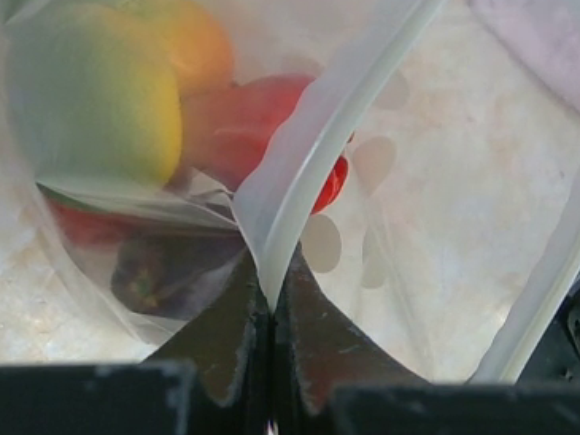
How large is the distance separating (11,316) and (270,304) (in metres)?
0.267

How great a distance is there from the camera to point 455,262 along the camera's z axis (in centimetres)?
48.5

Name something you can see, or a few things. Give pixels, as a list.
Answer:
- zipper strip [391,37]

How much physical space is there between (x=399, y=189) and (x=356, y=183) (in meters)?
0.038

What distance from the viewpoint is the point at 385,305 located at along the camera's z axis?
17.86 inches

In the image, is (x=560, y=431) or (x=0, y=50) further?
(x=0, y=50)

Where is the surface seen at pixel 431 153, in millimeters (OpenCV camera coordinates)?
(105, -48, 464)

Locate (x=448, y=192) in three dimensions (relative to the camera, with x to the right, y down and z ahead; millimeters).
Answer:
(121, -19, 475)

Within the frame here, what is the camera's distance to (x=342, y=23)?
410 mm

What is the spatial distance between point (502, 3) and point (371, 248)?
21.5 cm

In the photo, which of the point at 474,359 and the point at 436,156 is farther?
the point at 474,359

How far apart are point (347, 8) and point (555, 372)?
1.174 feet

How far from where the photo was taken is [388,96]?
1.444 ft

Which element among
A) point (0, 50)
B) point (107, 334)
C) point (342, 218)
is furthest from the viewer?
point (342, 218)

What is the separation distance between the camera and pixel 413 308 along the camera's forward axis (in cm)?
46.8

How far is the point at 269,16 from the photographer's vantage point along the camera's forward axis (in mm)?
389

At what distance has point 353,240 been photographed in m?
0.435

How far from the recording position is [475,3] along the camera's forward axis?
469mm
